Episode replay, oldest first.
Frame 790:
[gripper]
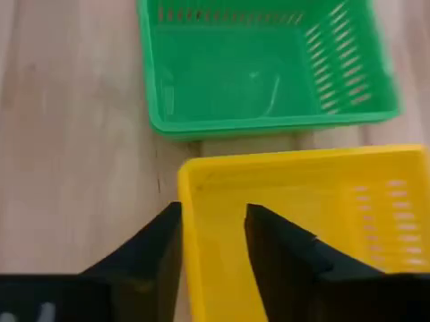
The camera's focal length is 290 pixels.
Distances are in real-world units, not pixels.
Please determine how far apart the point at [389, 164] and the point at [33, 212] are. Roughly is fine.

The distance is about 231 millimeters.

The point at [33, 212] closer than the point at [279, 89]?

Yes

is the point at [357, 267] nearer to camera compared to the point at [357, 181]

Yes

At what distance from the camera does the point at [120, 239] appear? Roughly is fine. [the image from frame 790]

189 millimeters.

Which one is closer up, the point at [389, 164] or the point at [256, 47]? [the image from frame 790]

Looks like the point at [389, 164].

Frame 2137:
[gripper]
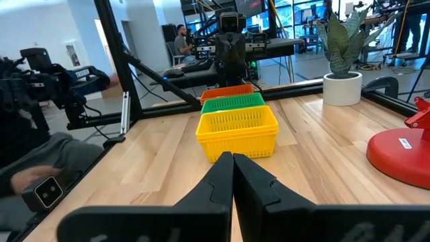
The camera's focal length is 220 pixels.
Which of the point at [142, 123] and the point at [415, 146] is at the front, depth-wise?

The point at [415, 146], it seems.

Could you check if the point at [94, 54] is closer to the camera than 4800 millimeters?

Yes

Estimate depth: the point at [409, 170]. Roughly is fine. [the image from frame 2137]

It's 298 millimeters away.

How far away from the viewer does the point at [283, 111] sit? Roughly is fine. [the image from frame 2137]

Around 631 millimeters.

